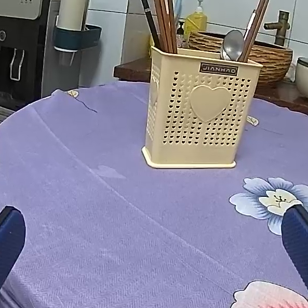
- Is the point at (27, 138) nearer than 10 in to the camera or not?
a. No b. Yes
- a
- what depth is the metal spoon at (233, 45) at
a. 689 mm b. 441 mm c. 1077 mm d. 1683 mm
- b
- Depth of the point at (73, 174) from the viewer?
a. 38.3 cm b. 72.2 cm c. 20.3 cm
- a
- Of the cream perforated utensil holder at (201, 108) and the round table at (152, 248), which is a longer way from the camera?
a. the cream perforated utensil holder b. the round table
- a
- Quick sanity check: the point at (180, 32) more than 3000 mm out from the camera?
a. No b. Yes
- a
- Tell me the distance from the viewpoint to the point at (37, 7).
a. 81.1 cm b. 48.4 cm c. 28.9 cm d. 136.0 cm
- a
